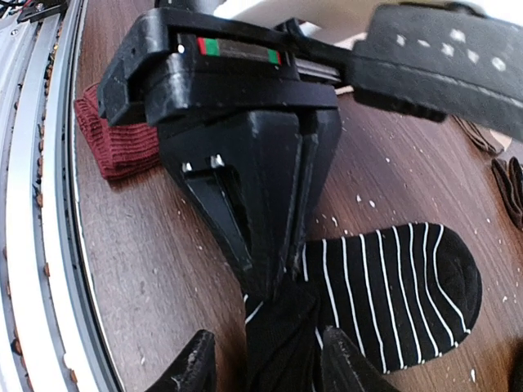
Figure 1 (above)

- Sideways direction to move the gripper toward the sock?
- right
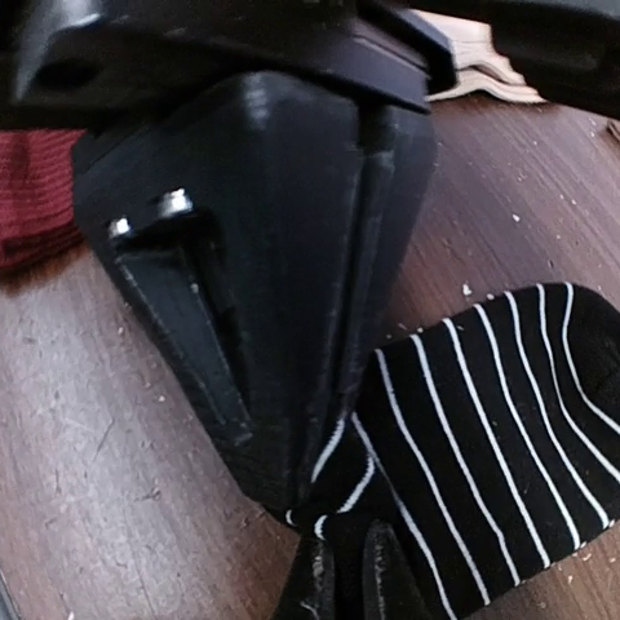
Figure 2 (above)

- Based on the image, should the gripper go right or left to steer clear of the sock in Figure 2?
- left
